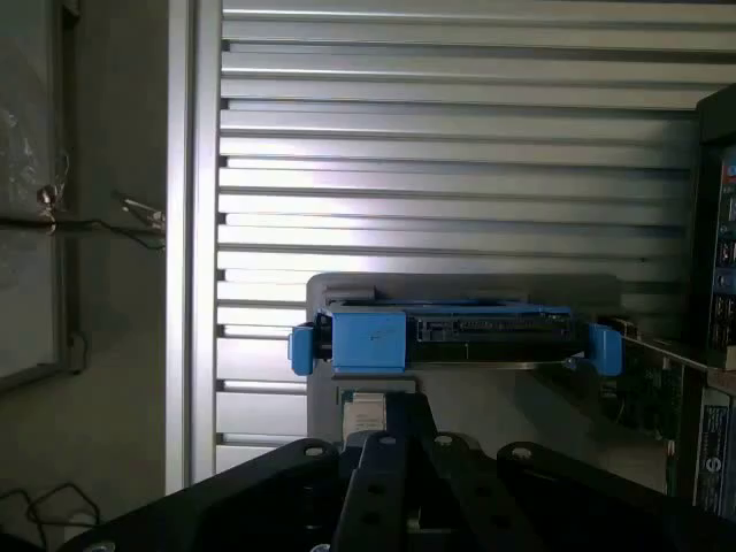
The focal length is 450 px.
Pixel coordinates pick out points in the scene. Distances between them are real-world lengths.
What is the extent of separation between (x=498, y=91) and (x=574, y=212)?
9.9cm

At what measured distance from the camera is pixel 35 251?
3.395 ft

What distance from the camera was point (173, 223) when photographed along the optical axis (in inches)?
12.52

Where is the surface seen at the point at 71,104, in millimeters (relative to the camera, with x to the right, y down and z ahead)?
(-737, -443, 1118)

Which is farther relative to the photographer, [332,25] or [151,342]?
[151,342]

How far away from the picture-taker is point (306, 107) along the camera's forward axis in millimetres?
316

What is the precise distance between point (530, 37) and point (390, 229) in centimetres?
16.2

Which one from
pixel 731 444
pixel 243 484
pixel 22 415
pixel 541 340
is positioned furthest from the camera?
pixel 22 415

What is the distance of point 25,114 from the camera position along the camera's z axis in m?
0.993

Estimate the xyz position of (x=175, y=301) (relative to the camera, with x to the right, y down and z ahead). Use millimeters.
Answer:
(-136, 15, 321)

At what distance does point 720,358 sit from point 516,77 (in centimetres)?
21.3

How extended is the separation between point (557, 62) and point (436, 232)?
142 millimetres

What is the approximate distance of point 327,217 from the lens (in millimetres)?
319

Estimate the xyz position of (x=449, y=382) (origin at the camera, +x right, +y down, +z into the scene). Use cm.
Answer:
(5.7, 7.0, 31.6)

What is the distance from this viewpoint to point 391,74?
1.022 feet

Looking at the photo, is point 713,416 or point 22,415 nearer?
point 713,416

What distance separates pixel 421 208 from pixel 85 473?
1305mm

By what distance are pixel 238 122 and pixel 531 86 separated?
8.06 inches

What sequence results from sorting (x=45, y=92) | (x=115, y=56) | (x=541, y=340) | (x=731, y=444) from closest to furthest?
(x=541, y=340) < (x=731, y=444) < (x=45, y=92) < (x=115, y=56)

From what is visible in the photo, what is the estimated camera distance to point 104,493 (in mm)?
1194

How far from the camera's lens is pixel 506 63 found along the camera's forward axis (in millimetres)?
309

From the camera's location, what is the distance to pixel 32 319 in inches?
41.11

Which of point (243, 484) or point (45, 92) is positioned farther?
point (45, 92)
